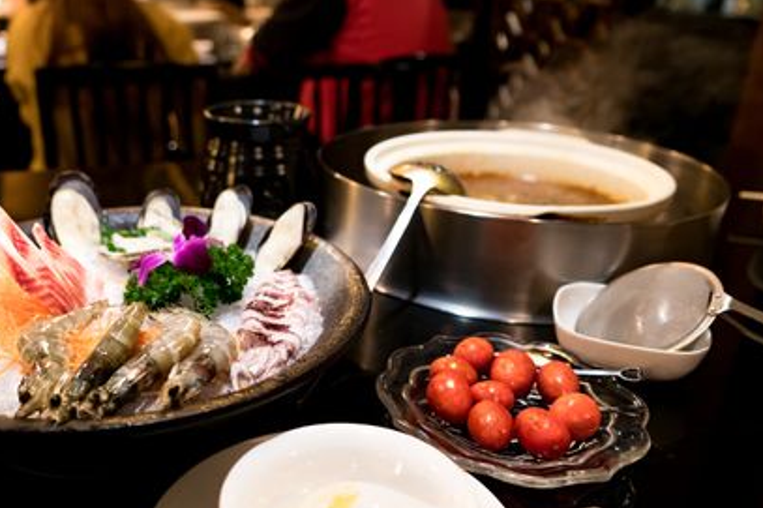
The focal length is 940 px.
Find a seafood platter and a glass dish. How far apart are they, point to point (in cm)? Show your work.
Seafood platter: at (96, 315), depth ≈ 57.1 cm
Glass dish: at (514, 460), depth ≈ 51.7 cm
Gap across the image ≈ 25.5 cm
Depth gap = 57.1 - 51.7 = 5.4 cm
Straight-line distance = √(gap across the image² + depth gap²) = √(25.5² + 5.4²) = 26.1 cm
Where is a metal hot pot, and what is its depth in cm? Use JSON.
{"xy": [503, 242], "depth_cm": 67.0}
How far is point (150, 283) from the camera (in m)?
0.605
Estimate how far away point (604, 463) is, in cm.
51.7
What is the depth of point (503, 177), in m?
0.869
